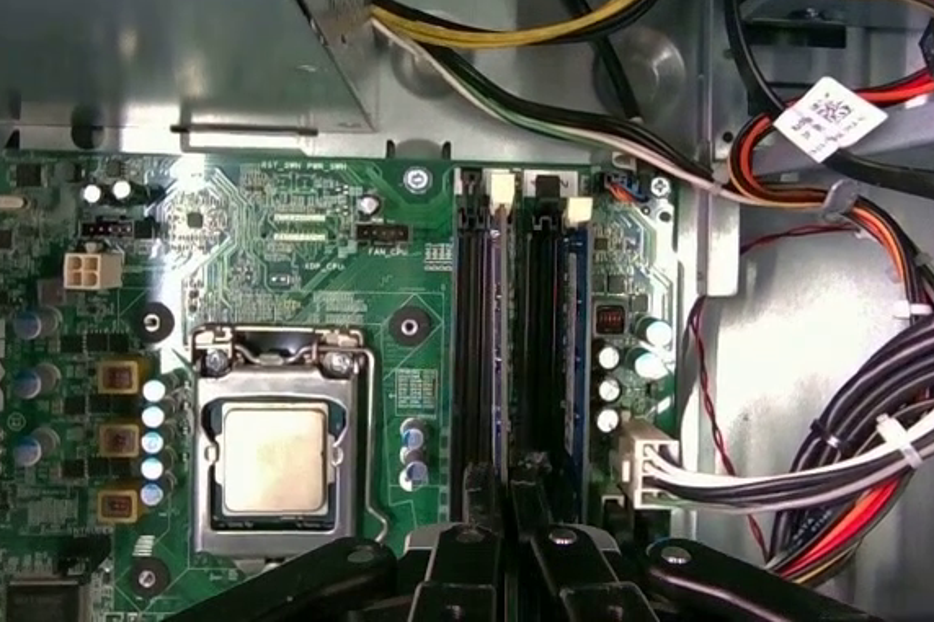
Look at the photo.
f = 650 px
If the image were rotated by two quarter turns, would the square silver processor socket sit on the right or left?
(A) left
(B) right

B

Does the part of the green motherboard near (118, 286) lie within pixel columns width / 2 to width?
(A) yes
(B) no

B

